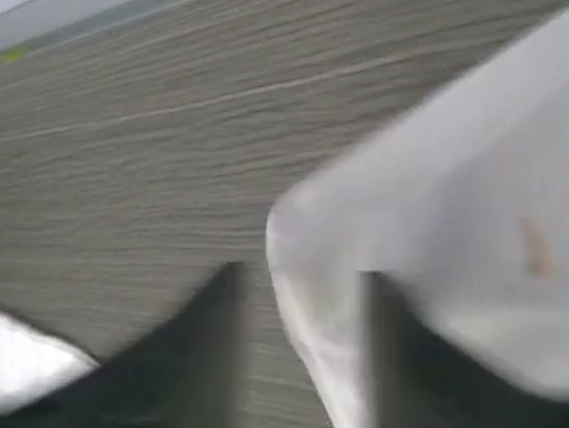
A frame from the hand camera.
**Question:** Range to point (x=182, y=219)?
**Answer:** 11.0 inches

**Question:** whether point (x=412, y=352) is farther from the viewer than point (x=217, y=124)
Reply YES or NO.
**Answer:** NO

**Question:** Of point (x=452, y=69) and point (x=72, y=283), which lies nearer to the camera?
**Answer:** point (x=452, y=69)

